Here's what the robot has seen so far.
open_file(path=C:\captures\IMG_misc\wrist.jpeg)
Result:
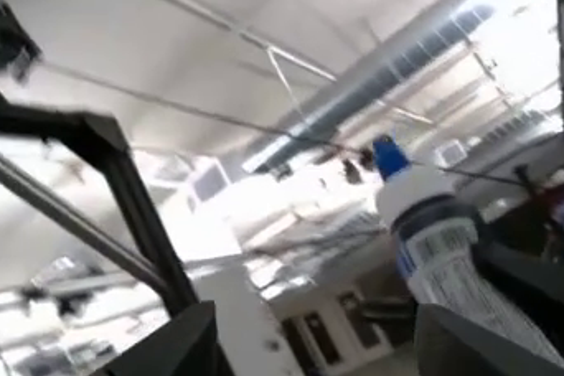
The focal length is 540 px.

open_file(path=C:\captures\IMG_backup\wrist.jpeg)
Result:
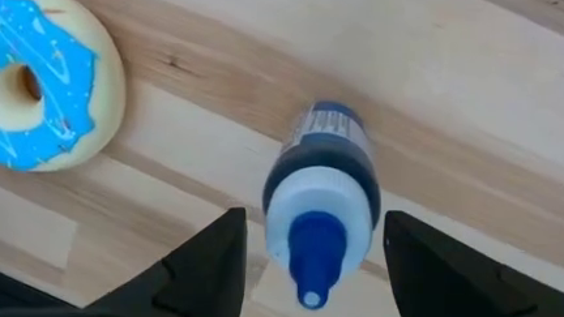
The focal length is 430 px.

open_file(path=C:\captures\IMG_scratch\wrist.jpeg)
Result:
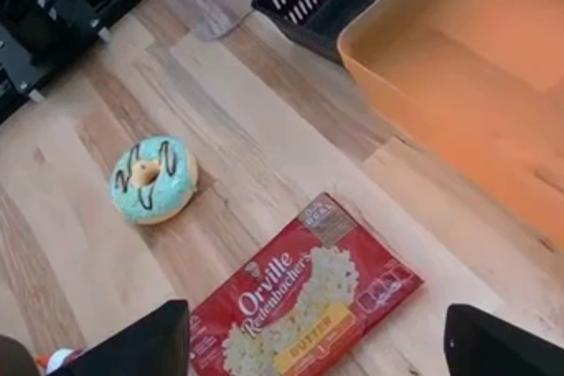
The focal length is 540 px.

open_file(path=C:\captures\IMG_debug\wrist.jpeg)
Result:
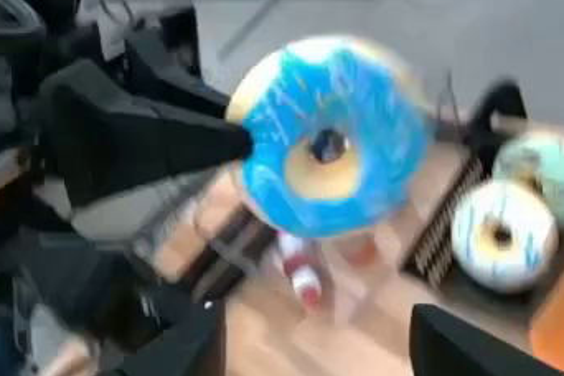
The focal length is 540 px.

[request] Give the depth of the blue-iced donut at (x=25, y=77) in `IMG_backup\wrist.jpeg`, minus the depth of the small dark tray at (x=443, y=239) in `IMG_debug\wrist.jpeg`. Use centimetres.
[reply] -27 cm
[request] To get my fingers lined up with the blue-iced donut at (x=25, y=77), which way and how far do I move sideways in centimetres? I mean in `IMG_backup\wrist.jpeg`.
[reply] 12 cm left
